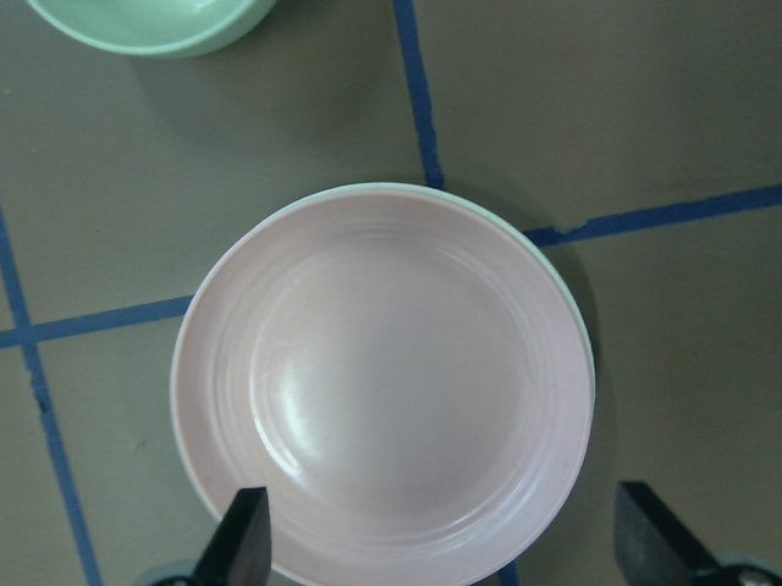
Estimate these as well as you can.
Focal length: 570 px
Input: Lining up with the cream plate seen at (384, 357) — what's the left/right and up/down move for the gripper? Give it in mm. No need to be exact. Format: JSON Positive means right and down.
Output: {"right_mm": -19, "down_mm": -9}
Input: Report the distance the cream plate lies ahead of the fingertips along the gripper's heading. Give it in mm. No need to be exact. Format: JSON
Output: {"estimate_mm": 141}
